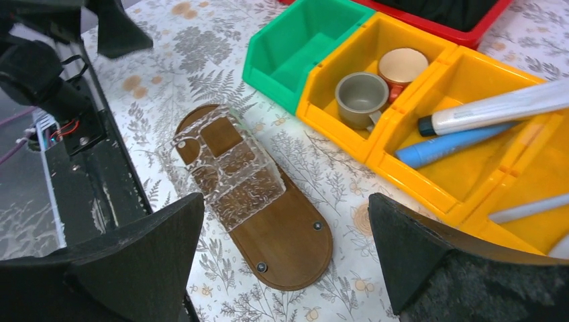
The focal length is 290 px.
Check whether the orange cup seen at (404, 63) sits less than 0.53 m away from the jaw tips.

yes

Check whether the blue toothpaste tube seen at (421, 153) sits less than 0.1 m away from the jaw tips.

no

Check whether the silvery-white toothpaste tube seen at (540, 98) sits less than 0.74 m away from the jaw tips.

yes

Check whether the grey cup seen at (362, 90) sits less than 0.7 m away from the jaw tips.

yes

